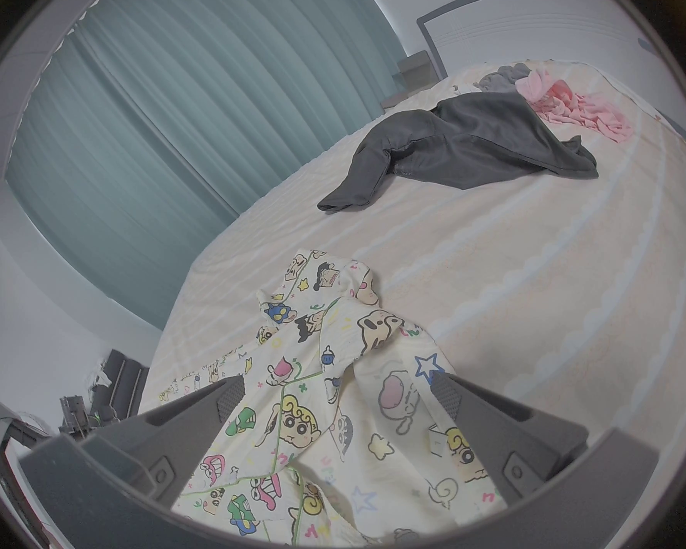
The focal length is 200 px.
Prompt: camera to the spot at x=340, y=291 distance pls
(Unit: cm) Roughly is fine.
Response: The camera is separated from the spot at x=340, y=291 by 24 cm.

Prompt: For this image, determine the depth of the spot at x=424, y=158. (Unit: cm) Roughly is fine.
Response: Measured from the camera, the spot at x=424, y=158 is 31 cm away.

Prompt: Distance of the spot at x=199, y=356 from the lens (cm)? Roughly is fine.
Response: From the lens, the spot at x=199, y=356 is about 35 cm away.

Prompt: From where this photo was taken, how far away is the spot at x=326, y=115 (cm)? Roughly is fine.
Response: Judging by eye, the spot at x=326, y=115 is 111 cm from the camera.

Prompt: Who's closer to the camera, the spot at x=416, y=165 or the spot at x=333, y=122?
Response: The spot at x=416, y=165 and the spot at x=333, y=122 differ in depth, and the closer of them is the spot at x=416, y=165.

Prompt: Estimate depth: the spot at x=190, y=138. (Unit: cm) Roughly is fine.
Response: The scene depth at the spot at x=190, y=138 is 91 cm.

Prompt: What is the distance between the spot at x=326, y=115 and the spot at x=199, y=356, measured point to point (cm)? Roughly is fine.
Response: The spot at x=199, y=356 lies at a distance from the spot at x=326, y=115 of about 146 cm.

